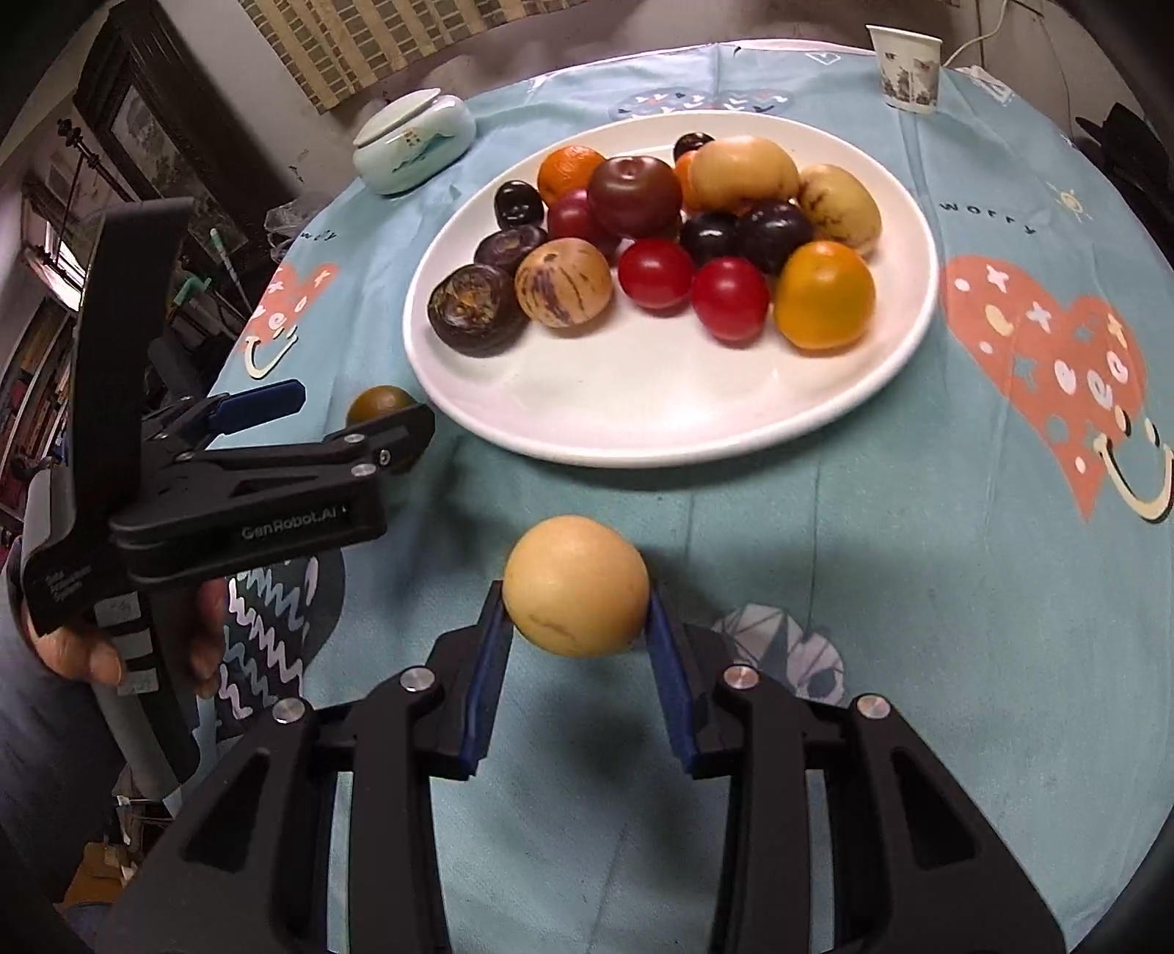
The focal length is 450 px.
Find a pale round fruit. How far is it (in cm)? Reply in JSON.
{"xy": [577, 581], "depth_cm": 9.9}
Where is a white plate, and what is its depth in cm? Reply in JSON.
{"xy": [637, 392], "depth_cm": 17.2}
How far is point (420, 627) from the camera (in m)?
0.165
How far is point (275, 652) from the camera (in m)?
0.183
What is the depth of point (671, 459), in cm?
12.6
